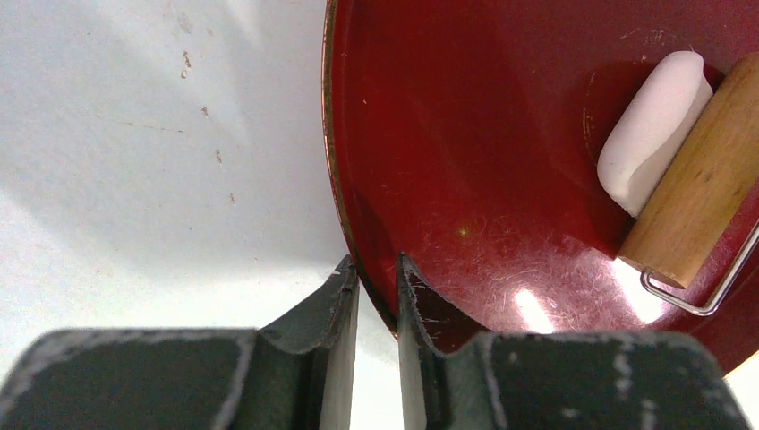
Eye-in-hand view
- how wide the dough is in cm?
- I'd put it at 2.9 cm.
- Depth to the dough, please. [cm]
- The dough sits about 16.0 cm away.
